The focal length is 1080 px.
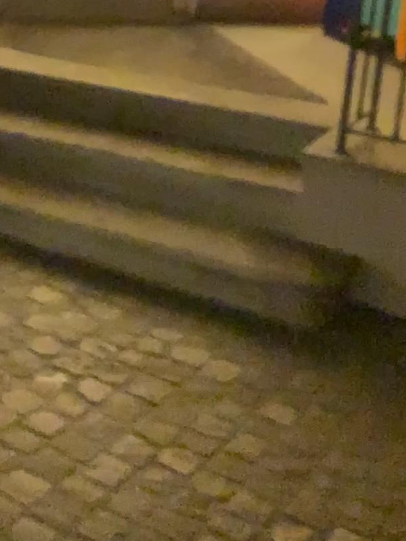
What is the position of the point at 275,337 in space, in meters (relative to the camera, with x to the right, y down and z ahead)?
(0.19, 0.17, 2.94)

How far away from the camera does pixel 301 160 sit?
3.18 metres

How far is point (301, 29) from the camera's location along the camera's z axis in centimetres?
484

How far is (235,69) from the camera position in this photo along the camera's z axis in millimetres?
4006

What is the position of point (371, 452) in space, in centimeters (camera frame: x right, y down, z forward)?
(37, 39, 250)

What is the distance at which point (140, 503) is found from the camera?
88.1 inches

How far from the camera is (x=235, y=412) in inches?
101

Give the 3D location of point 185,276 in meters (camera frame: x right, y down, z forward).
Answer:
(-0.05, 0.01, 3.05)

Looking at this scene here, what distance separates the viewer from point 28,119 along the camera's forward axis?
3637 millimetres

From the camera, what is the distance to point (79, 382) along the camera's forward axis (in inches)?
103

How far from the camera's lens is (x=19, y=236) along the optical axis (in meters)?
3.23

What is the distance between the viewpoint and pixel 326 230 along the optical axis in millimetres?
3153
